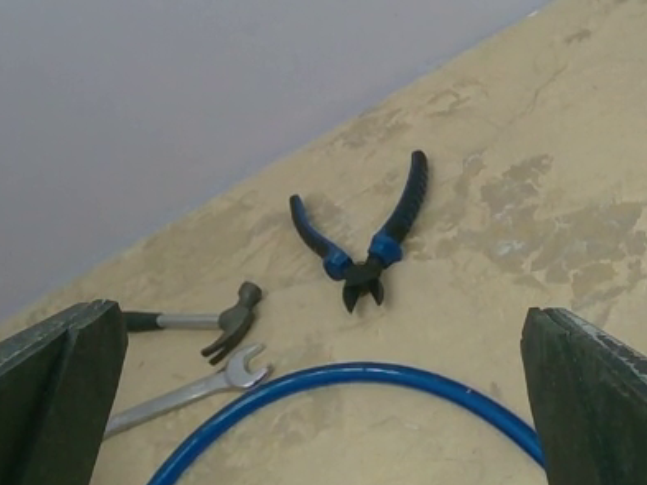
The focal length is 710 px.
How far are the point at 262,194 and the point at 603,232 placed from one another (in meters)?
0.306

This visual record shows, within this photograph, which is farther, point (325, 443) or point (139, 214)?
point (139, 214)

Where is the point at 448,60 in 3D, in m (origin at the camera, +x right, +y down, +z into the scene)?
(0.119, -0.174, 0.659)

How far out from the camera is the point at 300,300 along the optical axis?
1.742 feet

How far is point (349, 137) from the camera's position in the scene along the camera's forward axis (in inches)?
25.24

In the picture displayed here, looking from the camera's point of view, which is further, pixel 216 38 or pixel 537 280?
pixel 216 38

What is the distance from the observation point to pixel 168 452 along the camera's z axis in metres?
0.490

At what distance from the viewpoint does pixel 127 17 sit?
1.854 ft

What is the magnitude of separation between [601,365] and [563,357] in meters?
0.016

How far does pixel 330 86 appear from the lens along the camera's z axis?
64.7cm

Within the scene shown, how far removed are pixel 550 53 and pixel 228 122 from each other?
0.292 m

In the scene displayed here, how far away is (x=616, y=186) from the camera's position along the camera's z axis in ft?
1.537

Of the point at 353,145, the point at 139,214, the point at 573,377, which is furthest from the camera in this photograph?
the point at 139,214

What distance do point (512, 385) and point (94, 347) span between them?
31.9 cm

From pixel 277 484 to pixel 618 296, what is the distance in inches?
9.17

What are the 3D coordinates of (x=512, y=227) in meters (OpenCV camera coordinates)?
(0.132, -0.011, 0.486)

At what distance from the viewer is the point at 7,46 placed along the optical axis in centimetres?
55.6

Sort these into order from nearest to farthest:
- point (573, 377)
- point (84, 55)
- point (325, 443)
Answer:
1. point (573, 377)
2. point (325, 443)
3. point (84, 55)

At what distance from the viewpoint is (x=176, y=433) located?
0.498m

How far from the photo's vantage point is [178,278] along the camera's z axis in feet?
2.010

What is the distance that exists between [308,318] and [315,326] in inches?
0.42

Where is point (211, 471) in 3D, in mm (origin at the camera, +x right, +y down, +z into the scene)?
(-71, 145, 463)
